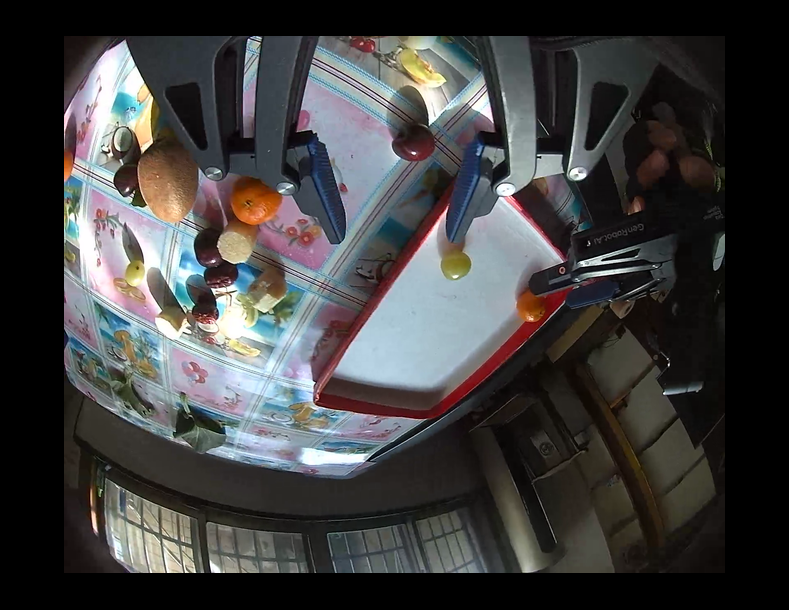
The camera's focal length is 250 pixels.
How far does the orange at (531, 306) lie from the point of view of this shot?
10.2 inches
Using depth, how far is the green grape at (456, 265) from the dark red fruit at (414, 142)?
4.1 inches
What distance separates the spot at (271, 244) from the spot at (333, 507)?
55.8 inches
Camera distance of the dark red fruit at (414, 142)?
5.3 inches
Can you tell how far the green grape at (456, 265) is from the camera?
8.0 inches
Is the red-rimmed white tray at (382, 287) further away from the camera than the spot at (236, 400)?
nope
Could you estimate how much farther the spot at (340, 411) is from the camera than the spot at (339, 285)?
5.5 inches
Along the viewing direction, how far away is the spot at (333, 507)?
38.7 inches
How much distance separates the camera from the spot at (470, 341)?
12.1 inches
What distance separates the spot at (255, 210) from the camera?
5.2 inches
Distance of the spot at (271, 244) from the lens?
7.1 inches
